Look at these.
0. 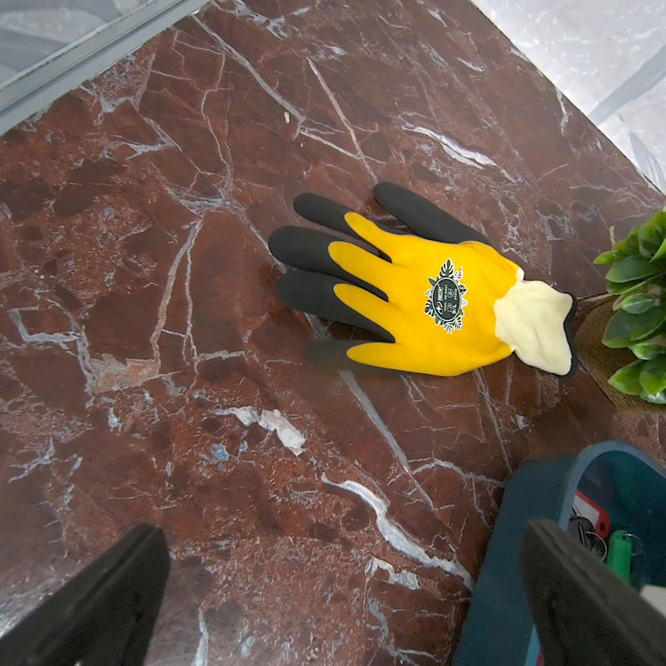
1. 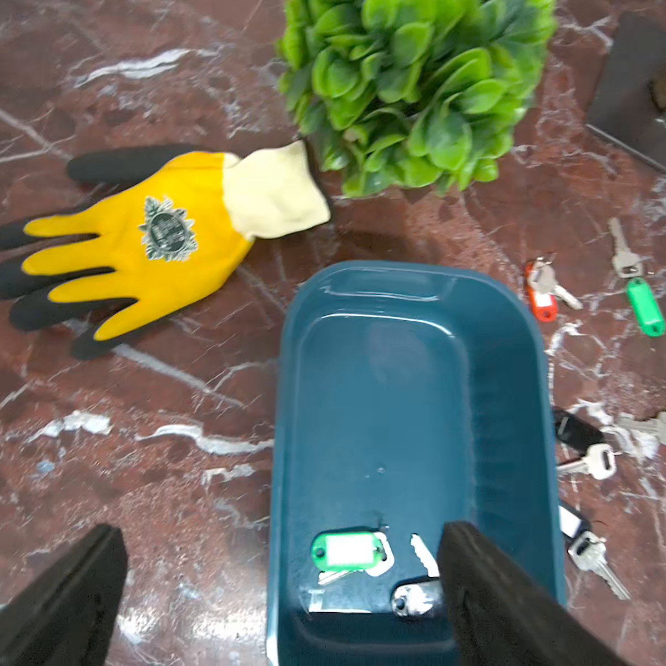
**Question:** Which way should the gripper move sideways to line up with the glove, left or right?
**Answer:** left

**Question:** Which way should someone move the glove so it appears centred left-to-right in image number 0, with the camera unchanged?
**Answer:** left

